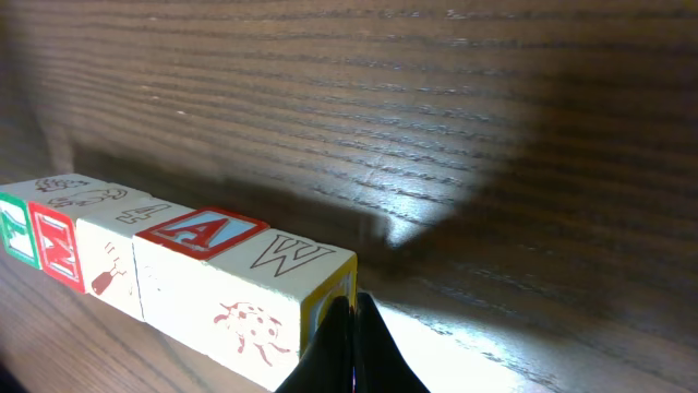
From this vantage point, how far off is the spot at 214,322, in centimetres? 9.2 centimetres from the camera.
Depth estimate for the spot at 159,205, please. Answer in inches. 5.0 inches, roughly.
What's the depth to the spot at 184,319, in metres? I'd estimate 0.098 metres.
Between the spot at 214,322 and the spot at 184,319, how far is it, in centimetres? Around 1.2 centimetres.
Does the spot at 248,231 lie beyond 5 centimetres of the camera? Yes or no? Yes
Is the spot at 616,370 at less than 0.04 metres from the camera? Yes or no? No
